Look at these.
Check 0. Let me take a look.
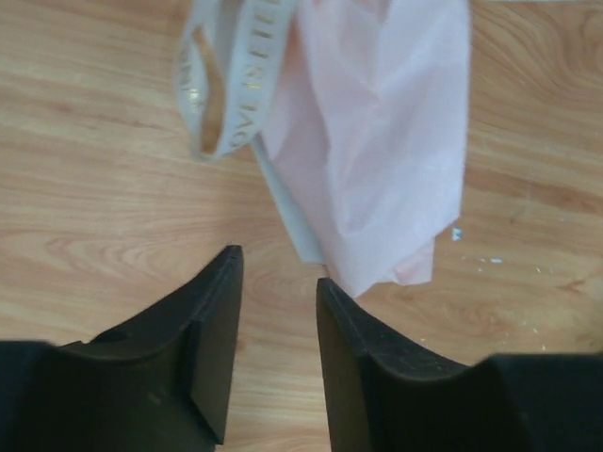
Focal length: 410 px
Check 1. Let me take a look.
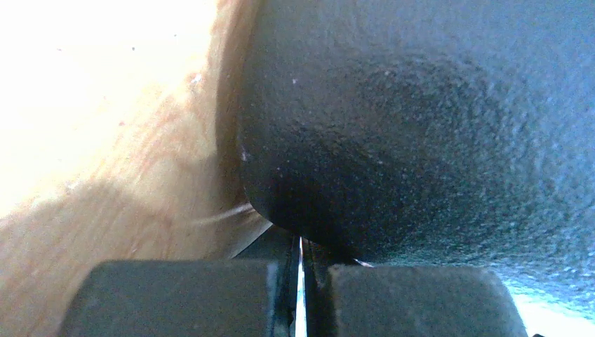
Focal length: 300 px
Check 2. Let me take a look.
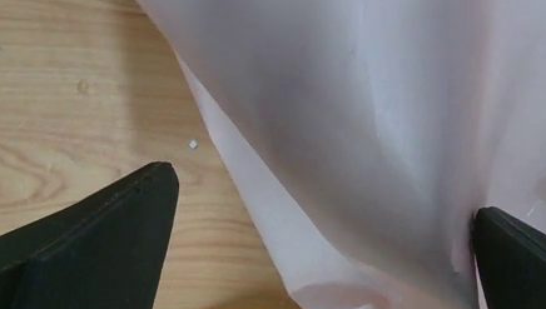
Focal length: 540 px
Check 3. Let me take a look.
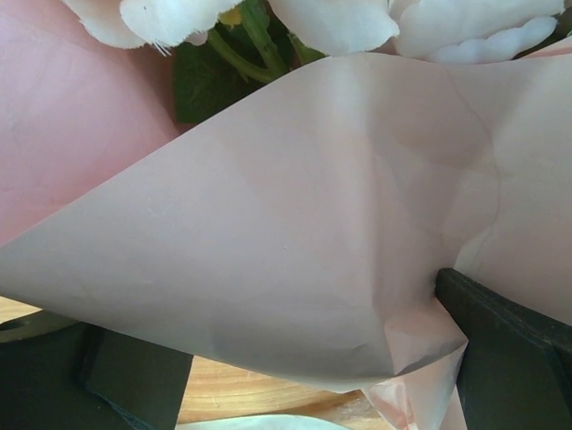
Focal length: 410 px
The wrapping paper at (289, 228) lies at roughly 0.101 m from the camera.
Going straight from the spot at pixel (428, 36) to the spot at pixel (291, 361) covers 0.094 m.
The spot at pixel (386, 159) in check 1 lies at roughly 0.068 m from the camera.
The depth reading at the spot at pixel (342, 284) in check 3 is 0.103 m.
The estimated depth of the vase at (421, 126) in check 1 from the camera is 0.063 m.
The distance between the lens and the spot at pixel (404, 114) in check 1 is 0.063 m.
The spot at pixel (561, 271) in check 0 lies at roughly 0.316 m from the camera.
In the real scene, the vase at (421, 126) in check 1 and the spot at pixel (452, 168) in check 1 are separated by 0.011 m, point to point.
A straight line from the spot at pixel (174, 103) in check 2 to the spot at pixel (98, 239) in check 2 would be 0.087 m long.
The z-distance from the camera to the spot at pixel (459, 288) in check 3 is 0.117 m.
